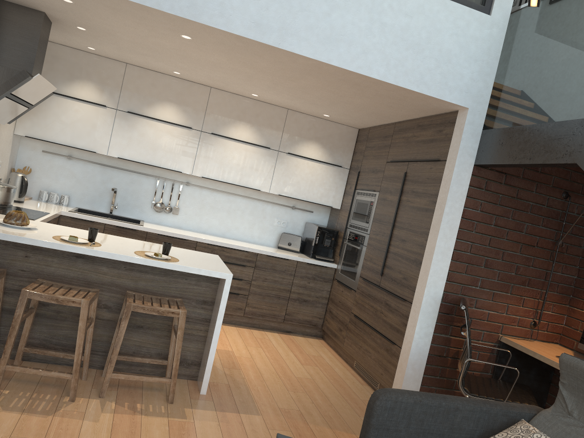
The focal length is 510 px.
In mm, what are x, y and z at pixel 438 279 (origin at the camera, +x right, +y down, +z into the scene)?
(1117, 460, 3863)

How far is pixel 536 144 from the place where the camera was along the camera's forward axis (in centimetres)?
326

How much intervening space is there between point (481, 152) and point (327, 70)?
1.31m

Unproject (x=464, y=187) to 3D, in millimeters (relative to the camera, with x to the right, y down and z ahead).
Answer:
(1313, -241, 3849)

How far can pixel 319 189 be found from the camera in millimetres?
5732

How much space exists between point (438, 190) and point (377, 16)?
1.38m

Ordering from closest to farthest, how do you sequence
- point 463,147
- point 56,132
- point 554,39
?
1. point 554,39
2. point 463,147
3. point 56,132

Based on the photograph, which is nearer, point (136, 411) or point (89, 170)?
point (136, 411)

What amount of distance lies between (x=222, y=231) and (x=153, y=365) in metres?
2.41

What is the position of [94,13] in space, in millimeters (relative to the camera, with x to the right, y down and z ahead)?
(-1395, -1448, 3571)

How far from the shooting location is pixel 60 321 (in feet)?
11.1

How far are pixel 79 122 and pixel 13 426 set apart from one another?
3.23 meters

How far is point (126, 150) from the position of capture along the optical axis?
514 centimetres

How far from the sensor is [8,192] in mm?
4058

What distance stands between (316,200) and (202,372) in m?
2.70

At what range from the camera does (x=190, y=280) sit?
3583mm

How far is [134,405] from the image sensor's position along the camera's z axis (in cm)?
308

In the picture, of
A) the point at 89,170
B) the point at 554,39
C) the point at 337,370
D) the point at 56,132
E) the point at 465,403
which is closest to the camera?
the point at 465,403

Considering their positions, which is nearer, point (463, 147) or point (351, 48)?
point (351, 48)

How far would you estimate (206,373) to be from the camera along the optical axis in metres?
3.45

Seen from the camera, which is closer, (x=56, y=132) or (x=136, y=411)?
(x=136, y=411)

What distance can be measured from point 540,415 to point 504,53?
2.62 meters

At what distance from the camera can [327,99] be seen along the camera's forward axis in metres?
4.62
